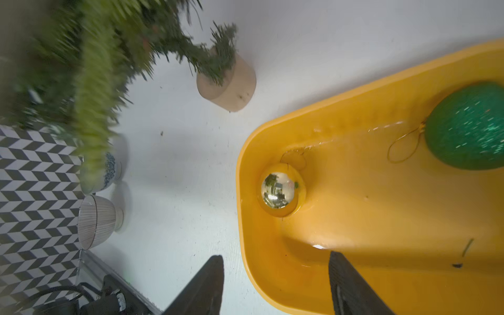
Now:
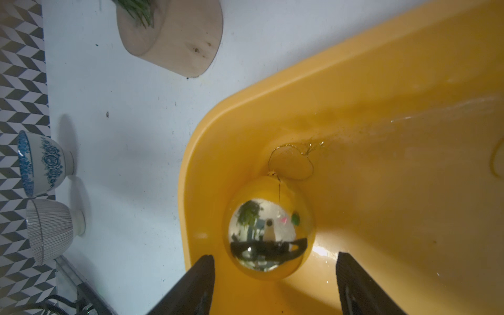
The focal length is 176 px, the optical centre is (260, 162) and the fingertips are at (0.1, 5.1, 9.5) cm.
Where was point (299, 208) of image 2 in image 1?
[298, 180]
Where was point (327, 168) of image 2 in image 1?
[312, 163]
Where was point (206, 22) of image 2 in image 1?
[248, 83]
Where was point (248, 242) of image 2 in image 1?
[271, 194]
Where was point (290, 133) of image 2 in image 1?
[293, 143]
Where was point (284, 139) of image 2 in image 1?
[290, 146]
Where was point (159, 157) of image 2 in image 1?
[202, 162]
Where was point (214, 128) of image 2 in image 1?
[259, 136]
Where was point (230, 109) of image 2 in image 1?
[266, 127]
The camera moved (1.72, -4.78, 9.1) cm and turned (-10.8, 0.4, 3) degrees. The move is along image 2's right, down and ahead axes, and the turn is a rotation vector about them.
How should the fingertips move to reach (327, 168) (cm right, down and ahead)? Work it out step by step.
In image 1: (312, 163)
Lens distortion: small
With the camera's turn undone = (312, 163) rotated by (10.8, -0.4, -3) degrees = (311, 127)
Shift in y = 127 − 168 = -41 px
Pixels from centre = 127 − 162 = -35 px
Depth = (focal length × move down − pixels from centre × move ahead) ÷ shift = (176 × (-4.78) − (-35) × 9.1) ÷ (-41) = (-841.28 − (-318.5)) ÷ (-41) = -522.78 ÷ (-41) = 12.8 cm
Right of the camera = (x − centre x) × depth ÷ focal length = (327 − 260) × 12.8 ÷ 176 = 4.9 cm
Down from the camera = (y − centre y) × depth ÷ focal length = (168 − 162) × 12.8 ÷ 176 = 0.4 cm
From the fingertips = (right, down, depth) − fingertips = (4.9, 0.4, 12.8) − (0.1, 5.1, 9.5) = (4.8, -4.7, 3.3) cm
Is that point where the fingertips would close? no
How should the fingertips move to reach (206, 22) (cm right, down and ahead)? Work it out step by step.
In image 1: (248, 83)
Lens distortion: small
With the camera's turn undone = (248, 83) rotated by (10.8, -0.4, -3) degrees = (240, 40)
Shift in x = 240 − 206 = 34 px
Pixels from centre = 240 − 260 = -20 px
Depth = (focal length × move right − pixels from centre × move ahead) ÷ shift = (176 × 1.72 − (-20) × 9.1) ÷ 34 = (302.72 − (-182)) ÷ 34 = 484.72 ÷ 34 = 14.3 cm
Right of the camera ≈ -4.5 cm
Down from the camera ≈ -10.6 cm
From the fingertips = (right, down, depth) − fingertips = (-4.5, -10.6, 14.3) − (0.1, 5.1, 9.5) = (-4.6, -15.7, 4.8) cm
Is that point where the fingertips would close? no
